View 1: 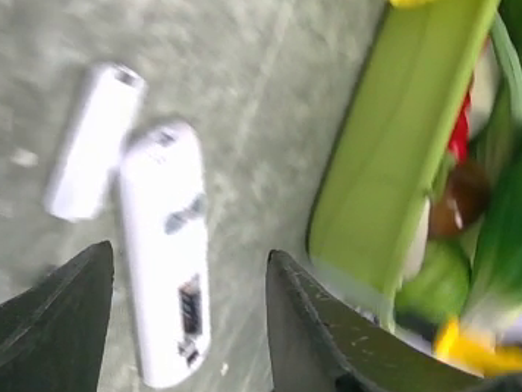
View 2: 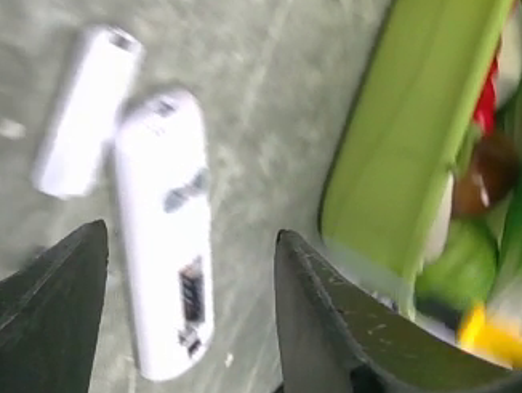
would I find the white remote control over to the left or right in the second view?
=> left
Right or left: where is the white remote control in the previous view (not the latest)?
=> left
